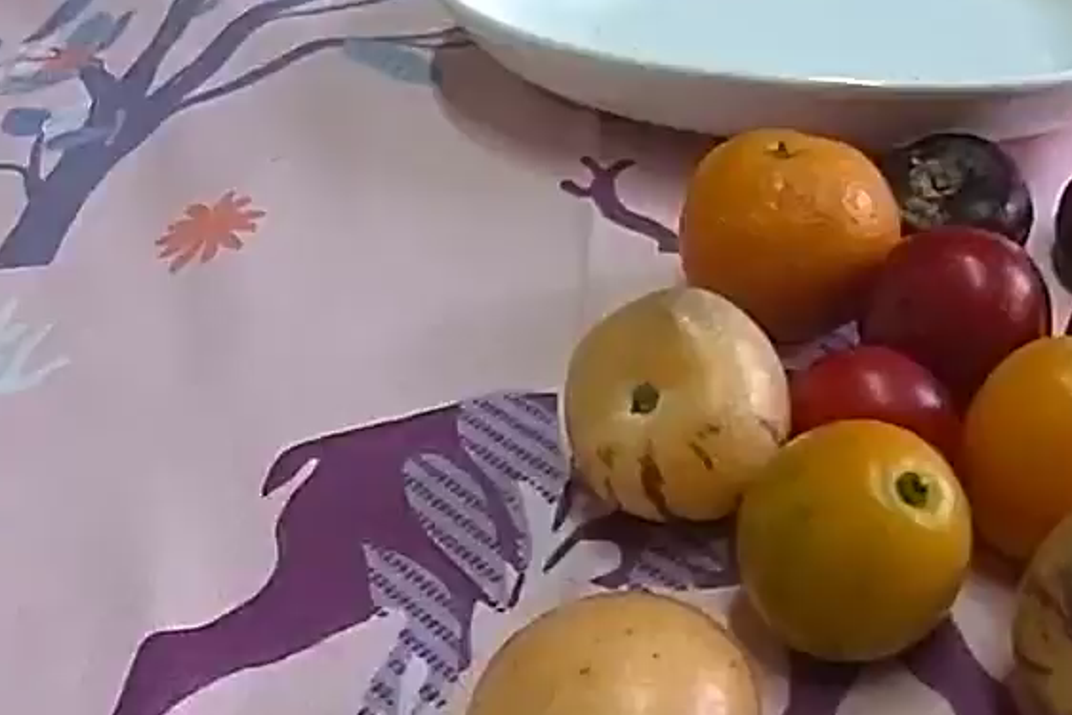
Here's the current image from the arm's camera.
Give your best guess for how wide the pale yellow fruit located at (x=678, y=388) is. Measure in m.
roughly 0.039 m
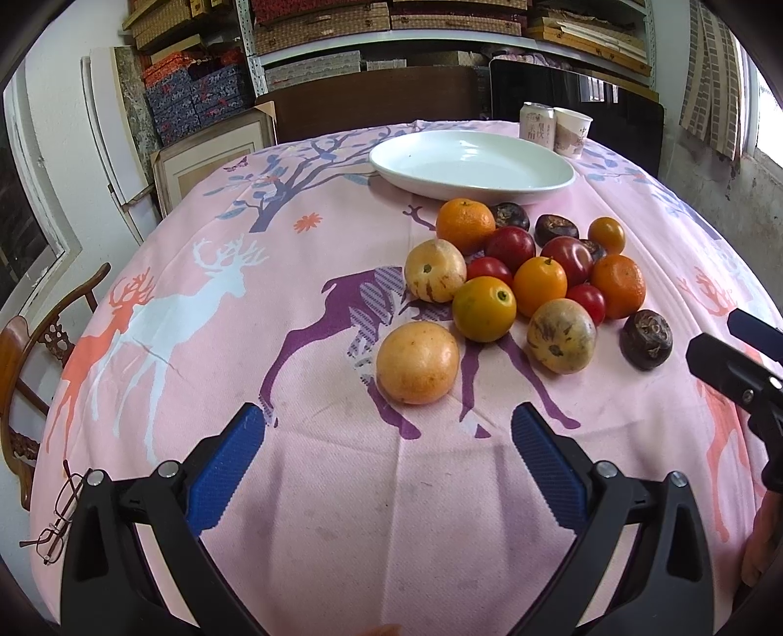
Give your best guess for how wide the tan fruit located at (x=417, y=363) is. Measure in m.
roughly 0.041 m
